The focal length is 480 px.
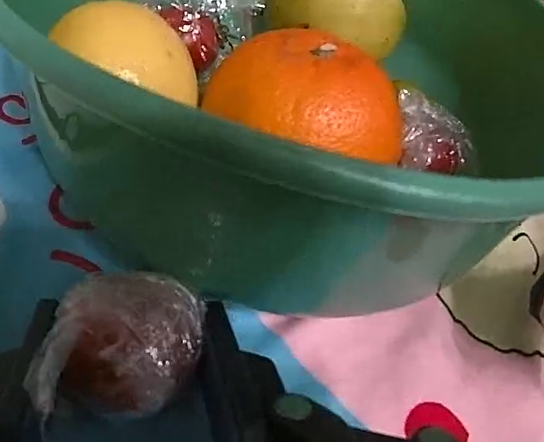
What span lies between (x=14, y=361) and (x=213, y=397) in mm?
41

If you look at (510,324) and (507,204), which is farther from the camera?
(510,324)

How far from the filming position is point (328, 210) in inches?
3.04

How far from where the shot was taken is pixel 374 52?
0.646 feet

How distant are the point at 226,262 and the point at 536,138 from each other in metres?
0.121

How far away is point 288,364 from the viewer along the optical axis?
0.129m

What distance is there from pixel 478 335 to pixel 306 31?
113mm

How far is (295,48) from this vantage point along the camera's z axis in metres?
0.133

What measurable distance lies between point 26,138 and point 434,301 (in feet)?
0.496

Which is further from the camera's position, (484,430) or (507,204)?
(484,430)

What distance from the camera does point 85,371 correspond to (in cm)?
8.9

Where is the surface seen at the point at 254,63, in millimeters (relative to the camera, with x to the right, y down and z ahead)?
(-4, -44, 131)

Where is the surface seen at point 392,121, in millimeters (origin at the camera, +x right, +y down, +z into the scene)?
(36, -28, 136)

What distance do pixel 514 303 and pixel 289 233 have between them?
0.118 m

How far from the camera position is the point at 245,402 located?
0.278 ft

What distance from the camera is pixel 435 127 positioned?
0.173m

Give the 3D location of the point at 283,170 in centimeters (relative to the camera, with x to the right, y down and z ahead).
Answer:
(0.2, -0.7, 6.7)

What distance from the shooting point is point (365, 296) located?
0.111 m

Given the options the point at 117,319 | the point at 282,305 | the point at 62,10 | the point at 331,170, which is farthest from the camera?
the point at 62,10

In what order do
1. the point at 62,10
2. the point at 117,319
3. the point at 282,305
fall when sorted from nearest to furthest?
1. the point at 117,319
2. the point at 282,305
3. the point at 62,10

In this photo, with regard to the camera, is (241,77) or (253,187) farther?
(241,77)

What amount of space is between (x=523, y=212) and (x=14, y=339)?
0.120 metres

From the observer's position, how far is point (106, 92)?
67mm
